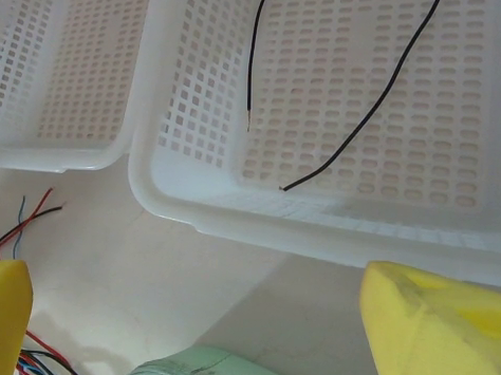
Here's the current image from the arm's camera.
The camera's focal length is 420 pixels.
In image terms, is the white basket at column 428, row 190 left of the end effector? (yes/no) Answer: No
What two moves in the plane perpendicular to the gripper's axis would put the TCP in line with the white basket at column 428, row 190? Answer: 6.5 inches right, then 3.8 inches down
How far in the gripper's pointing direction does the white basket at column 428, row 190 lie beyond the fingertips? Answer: About 6.9 inches
